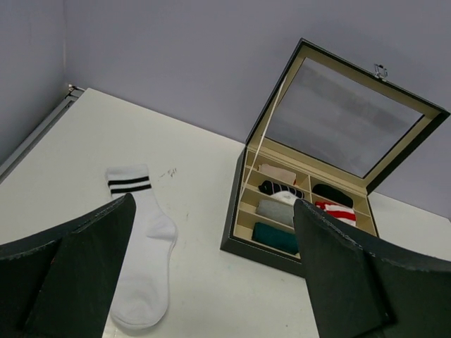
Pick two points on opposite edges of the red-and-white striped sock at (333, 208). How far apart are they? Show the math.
Real size ~ 8.4 cm
Edge pixels: (321, 202), (355, 219)
Size in the image = sqrt((355 - 321)**2 + (219 - 202)**2) = 38 px
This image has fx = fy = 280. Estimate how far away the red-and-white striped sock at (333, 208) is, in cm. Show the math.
Distance = focal length * real size / size in the image = 280 * 8.4 / 38 = 61.9 cm
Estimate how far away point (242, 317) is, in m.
0.427
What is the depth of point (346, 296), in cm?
8.5
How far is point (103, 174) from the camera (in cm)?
50.5
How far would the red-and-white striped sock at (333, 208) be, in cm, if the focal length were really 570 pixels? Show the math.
Distance = focal length * real size / size in the image = 570 * 8.4 / 38 = 126.0 cm
